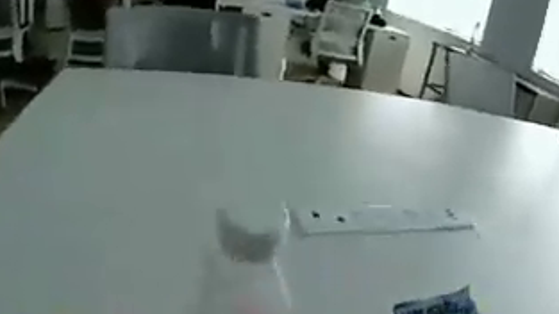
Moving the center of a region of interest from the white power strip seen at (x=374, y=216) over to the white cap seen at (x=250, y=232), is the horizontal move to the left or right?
left
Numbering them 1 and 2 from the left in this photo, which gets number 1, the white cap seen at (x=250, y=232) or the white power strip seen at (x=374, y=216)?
the white cap
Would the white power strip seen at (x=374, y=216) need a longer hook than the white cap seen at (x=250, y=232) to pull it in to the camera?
yes
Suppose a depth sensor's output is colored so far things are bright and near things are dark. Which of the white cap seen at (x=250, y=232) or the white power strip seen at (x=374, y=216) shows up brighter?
the white power strip
